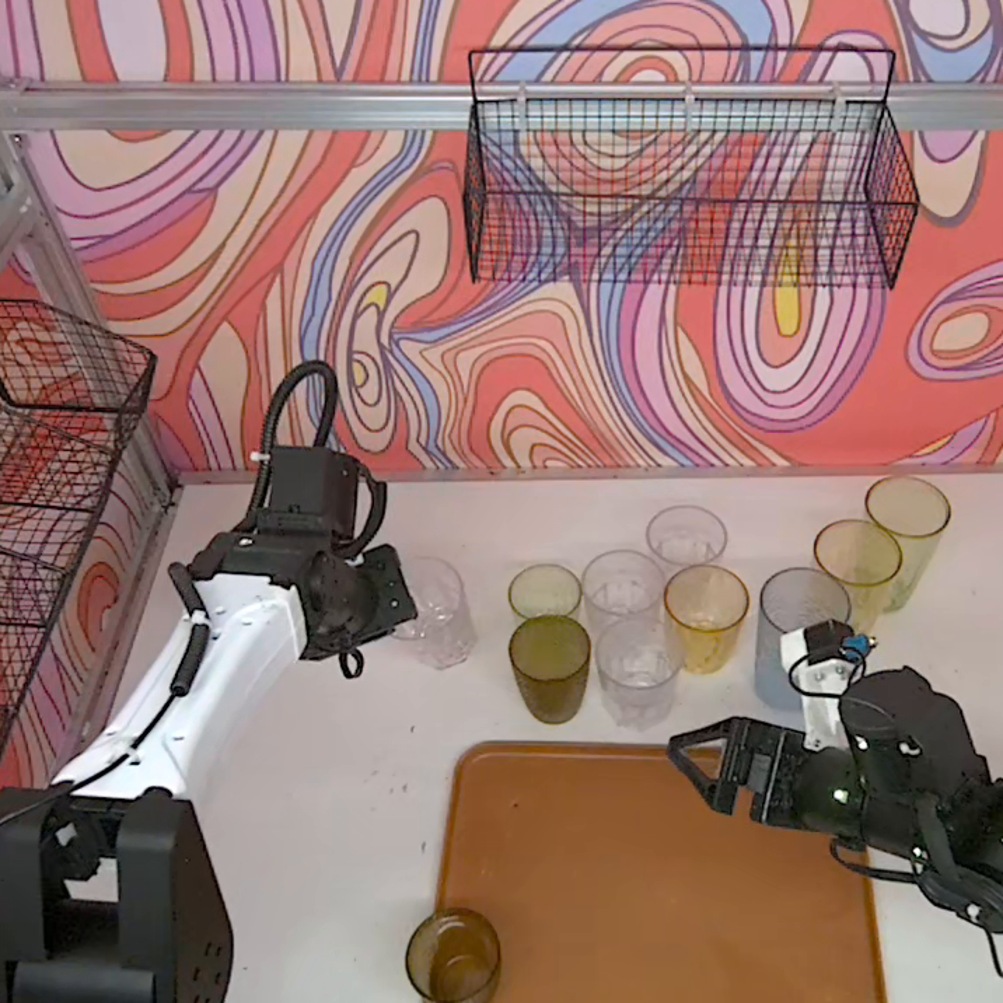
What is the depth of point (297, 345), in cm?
113.5
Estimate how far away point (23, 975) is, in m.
0.469
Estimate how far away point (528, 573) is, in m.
1.035
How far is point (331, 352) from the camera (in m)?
1.141
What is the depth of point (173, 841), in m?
0.454
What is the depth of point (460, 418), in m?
1.211
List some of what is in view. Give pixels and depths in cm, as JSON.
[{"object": "clear glass back", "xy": [681, 535], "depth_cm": 112.5}, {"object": "pale green glass", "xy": [535, 591], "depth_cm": 103.8}]
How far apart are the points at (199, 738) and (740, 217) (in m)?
0.756
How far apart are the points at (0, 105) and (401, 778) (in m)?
0.691
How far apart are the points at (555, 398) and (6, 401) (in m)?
0.553
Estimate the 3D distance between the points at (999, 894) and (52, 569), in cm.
65.6
